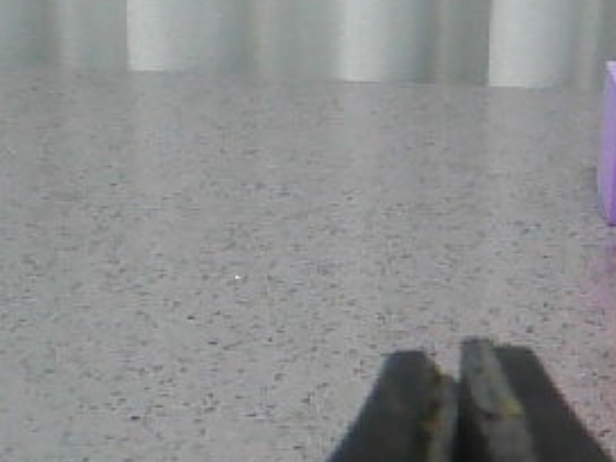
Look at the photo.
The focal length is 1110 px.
Operator: Find the distance between the surface at column 334, row 105 and the camera. Give it in mm. Digits only.
Robot: 651
Operator: Next, the distance between the surface at column 241, row 291 and the surface at column 334, row 105. Give it in mm. Digits only.
Robot: 263
Operator: Depth of the surface at column 306, row 272 from the viewer (mm)? Digits only.
Robot: 424
Operator: Can you measure the surface at column 565, row 460 to the surface at column 168, row 331 (mm)? Digits only.
Robot: 296
Operator: distance camera the surface at column 304, row 411
Give it in mm. Digits only.
Robot: 331
Operator: Estimate the distance between the camera and the surface at column 41, row 358. Give it in mm. Digits only.
Robot: 364
